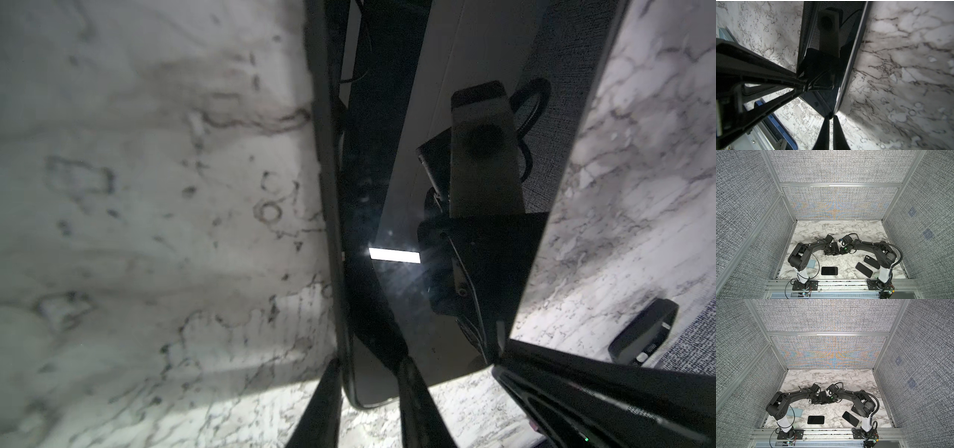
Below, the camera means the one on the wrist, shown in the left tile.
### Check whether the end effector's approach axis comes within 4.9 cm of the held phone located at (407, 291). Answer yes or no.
Yes

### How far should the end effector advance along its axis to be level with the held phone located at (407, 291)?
0.007 m along the approach axis.

